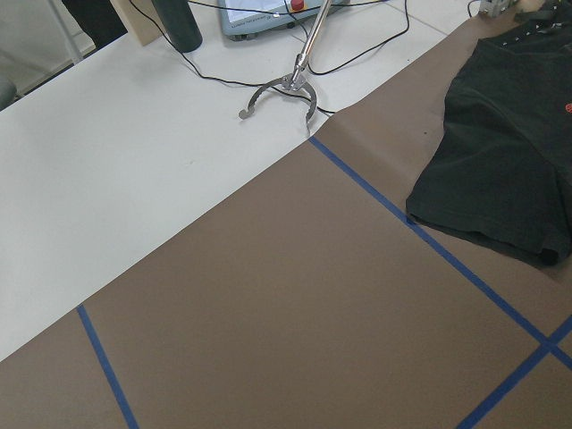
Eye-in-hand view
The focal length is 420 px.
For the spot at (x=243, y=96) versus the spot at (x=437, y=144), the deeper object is the spot at (x=243, y=96).
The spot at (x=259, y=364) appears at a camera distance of 0.479 m.
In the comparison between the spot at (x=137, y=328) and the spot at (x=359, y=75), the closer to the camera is the spot at (x=137, y=328).
